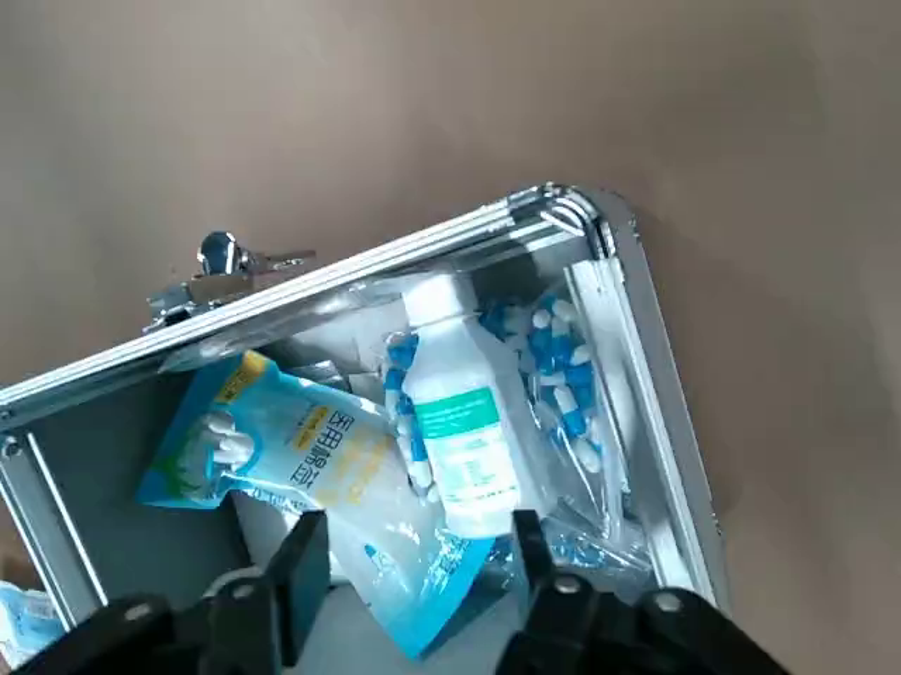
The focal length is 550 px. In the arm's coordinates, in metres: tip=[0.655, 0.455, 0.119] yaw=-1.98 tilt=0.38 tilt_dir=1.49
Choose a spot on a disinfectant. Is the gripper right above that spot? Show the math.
Disinfectant: at (458, 423)
Spot straight below the gripper: (476, 459)
Offset right in the image ≈ -0.008 m
Offset up in the image ≈ 0.013 m
Image right, in the arm's axes = (cos(yaw), sin(yaw)) = (cos(-1.98), sin(-1.98)) = (-0.398, -0.917)
Image up, in the arm's axes = (-sin(yaw), cos(yaw)) = (0.917, -0.398)
Move = offset right × image right + offset up × image up = -0.008 × (-0.398, -0.917) + 0.013 × (0.917, -0.398) = (0.015, 0.002) m
Goal = tip + move = (0.655, 0.455) + (0.015, 0.002) = (0.670, 0.457) m
Distance to move = √(0.015² + 0.002²) = 0.015 m
Lined up (within 0.02 m)? 0.015 < 0.02, so yes
